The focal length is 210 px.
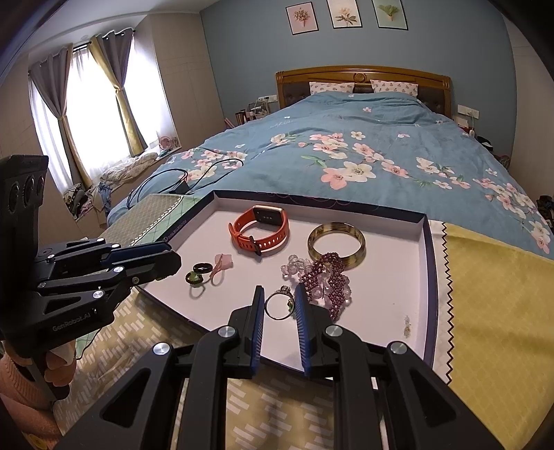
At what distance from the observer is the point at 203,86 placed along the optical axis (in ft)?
6.75

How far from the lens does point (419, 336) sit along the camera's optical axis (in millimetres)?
128

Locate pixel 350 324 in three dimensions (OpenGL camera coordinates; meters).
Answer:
(0.058, -0.068, -0.155)

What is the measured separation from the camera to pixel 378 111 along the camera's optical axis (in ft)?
3.93

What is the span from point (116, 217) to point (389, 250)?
40.22 inches

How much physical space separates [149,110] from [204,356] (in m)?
2.82

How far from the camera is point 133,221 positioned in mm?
364

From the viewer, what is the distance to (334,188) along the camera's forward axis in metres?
0.44

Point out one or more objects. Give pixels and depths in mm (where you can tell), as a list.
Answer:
- watch [259,228]: 269 mm
- gemstone ring [278,304]
- tray [425,277]: 159 mm

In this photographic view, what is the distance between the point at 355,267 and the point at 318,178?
12.31 inches

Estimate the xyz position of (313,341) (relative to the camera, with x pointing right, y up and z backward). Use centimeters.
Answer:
(1.4, -3.9, -7.5)

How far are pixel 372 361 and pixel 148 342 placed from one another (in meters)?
0.20

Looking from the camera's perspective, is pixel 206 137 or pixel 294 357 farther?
pixel 206 137

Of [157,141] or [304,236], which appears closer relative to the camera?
[304,236]

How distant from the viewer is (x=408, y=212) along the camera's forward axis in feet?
0.67

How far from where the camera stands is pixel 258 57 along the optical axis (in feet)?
5.80

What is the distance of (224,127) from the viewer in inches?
102.24
